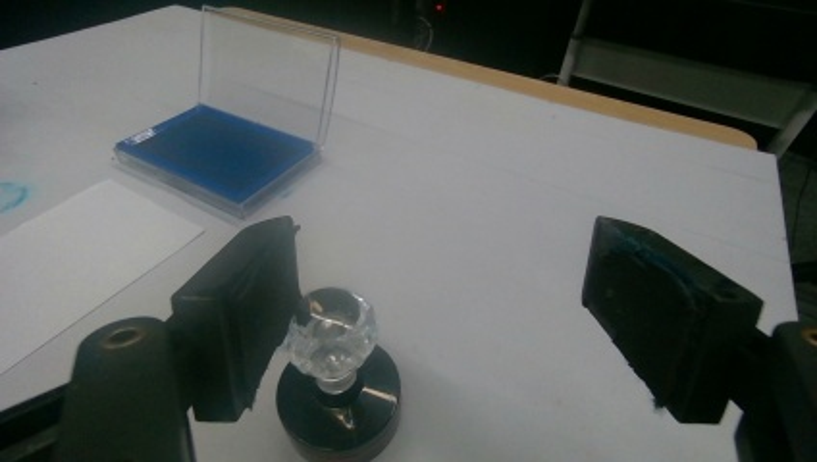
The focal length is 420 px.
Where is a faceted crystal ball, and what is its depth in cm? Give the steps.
Location: (330, 341)
Edge pixels: (308, 374), (355, 294)
Size in pixels = √((355 − 308)² + (374 − 294)²) = 93 px
Physical size ≈ 3.2 cm
Distance = focal length × physical size / size in pixels = 420 × 3.2 / 93 = 14.5 cm
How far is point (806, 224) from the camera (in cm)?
133.0
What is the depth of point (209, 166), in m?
0.310
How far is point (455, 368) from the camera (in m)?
0.212
